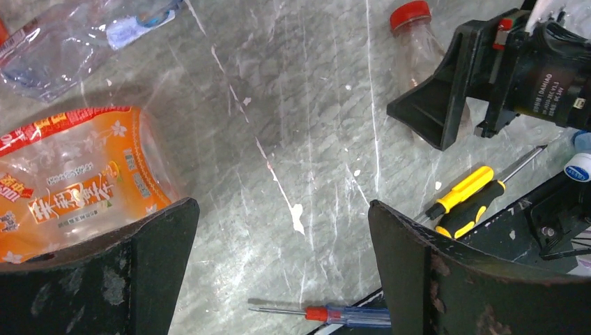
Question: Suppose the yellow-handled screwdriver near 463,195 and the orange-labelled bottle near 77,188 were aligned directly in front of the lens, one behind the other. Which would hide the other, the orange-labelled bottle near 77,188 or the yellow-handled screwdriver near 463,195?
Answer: the orange-labelled bottle

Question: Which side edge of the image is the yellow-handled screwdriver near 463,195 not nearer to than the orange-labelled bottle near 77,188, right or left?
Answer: left

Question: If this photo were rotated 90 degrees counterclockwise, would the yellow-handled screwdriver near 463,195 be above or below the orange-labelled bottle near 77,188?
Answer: above

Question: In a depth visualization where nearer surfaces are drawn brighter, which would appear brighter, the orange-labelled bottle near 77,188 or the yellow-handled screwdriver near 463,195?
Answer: the orange-labelled bottle

